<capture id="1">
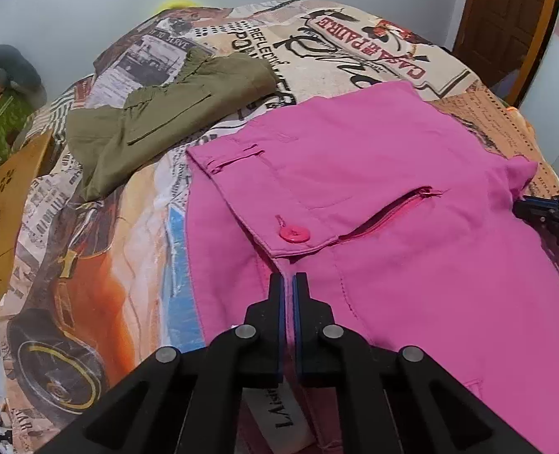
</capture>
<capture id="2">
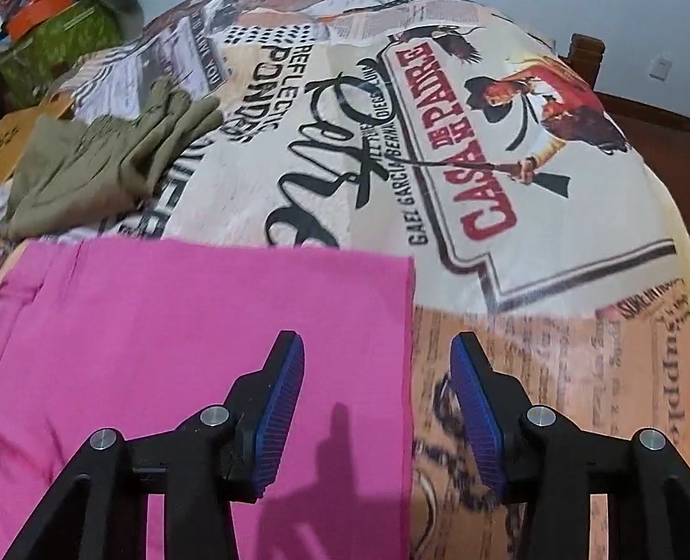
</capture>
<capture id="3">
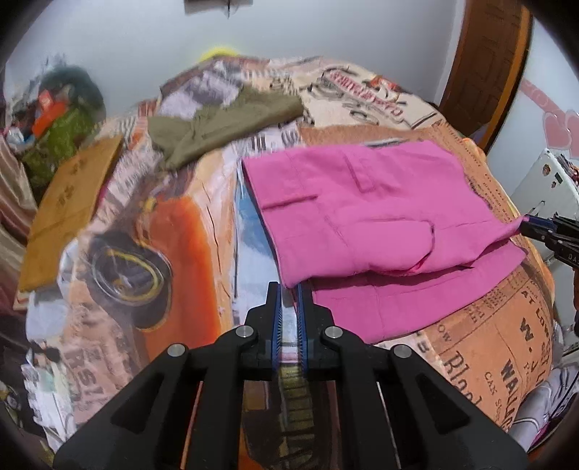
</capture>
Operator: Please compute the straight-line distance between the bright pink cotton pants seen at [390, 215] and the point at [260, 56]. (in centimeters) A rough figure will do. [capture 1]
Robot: About 41 cm apart.
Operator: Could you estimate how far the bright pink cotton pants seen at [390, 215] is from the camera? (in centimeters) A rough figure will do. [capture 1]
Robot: The camera is 16 cm from the bright pink cotton pants seen at [390, 215].
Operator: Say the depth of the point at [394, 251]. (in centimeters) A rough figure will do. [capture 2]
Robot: The camera is 24 cm from the point at [394, 251].
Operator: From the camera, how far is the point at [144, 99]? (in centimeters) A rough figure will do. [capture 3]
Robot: The camera is 107 cm from the point at [144, 99].
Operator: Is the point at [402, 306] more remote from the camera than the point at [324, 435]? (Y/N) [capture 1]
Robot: Y.
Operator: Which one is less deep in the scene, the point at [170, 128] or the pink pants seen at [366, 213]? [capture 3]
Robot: The pink pants seen at [366, 213] is closer to the camera.
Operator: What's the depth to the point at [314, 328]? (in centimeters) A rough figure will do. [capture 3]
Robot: It's 8 cm away.
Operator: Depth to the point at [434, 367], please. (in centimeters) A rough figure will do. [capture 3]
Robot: Somewhere near 10 cm.
